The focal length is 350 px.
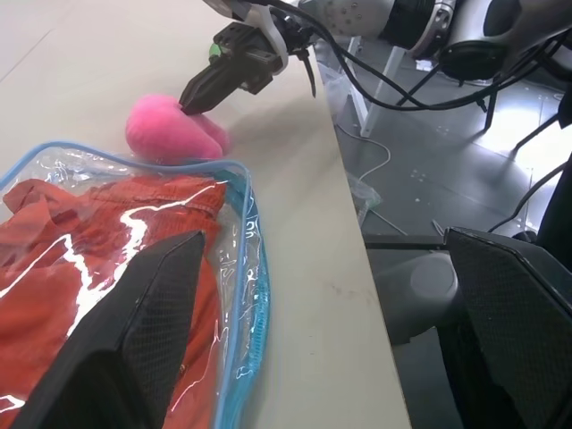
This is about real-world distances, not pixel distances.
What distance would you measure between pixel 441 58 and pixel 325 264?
227 millimetres

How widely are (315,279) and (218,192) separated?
101 millimetres

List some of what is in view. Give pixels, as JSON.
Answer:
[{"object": "pouch", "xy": [235, 294]}]

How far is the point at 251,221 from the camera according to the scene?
0.285 m

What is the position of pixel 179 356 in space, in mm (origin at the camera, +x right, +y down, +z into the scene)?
(-23, 31, 76)

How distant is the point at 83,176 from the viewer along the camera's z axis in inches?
11.69

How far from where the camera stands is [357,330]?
246 millimetres

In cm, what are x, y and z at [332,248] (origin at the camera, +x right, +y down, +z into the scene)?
(3.8, 2.7, 28.9)

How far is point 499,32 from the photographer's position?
297 millimetres

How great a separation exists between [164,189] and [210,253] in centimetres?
6.2

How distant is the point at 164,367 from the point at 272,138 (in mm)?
320

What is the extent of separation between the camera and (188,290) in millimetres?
85

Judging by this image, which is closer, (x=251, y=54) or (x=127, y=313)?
(x=127, y=313)

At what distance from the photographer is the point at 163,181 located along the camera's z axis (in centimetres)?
28.4

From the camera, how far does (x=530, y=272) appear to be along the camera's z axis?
2.71 inches

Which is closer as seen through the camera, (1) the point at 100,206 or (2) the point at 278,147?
(1) the point at 100,206

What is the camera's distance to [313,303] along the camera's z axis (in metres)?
0.255

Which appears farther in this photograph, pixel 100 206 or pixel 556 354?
pixel 100 206
